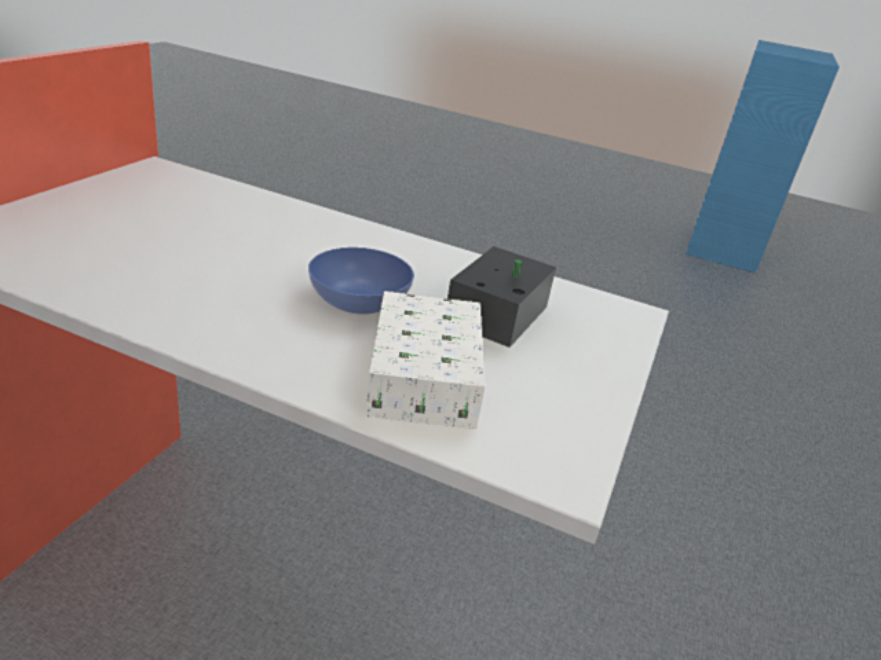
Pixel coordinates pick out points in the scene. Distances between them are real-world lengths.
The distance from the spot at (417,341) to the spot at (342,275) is 298mm.
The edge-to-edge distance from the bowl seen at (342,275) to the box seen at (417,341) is 7mm.
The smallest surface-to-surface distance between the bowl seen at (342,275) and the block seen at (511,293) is 59mm.
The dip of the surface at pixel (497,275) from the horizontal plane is 0 degrees.
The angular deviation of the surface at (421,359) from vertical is 90 degrees.
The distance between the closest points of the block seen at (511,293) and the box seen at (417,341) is 21mm.
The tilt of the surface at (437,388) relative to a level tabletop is 88 degrees.
